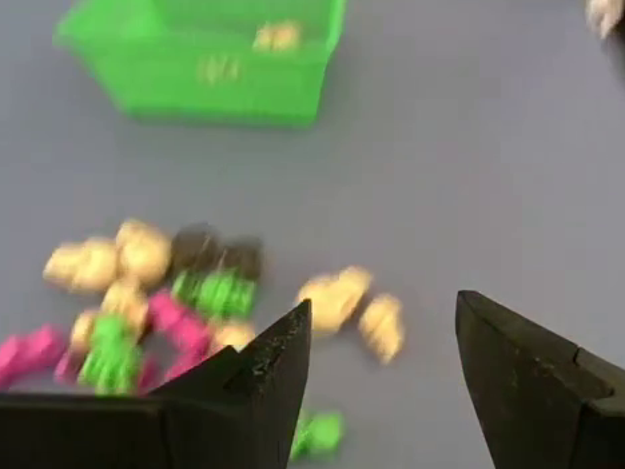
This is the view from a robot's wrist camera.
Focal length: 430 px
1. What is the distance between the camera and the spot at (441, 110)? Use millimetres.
I'd estimate 280mm.
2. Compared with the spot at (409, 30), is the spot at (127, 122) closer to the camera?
yes
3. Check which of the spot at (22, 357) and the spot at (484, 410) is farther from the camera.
I think the spot at (22, 357).
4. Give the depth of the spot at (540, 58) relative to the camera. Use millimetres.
318mm.
